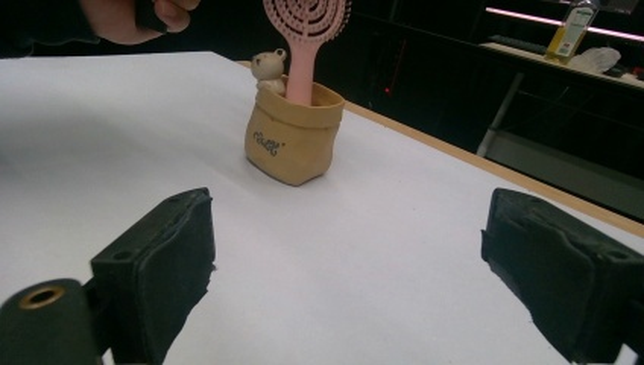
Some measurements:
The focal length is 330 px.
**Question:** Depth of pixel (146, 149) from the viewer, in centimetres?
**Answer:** Approximately 31 cm.

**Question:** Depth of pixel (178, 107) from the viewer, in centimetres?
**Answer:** Approximately 40 cm.

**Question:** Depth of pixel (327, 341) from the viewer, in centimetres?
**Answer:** Approximately 18 cm.

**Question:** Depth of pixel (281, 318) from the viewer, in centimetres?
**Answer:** Approximately 18 cm.

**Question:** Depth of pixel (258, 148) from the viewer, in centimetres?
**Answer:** Approximately 30 cm.

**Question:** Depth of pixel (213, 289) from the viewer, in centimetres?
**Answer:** Approximately 19 cm.

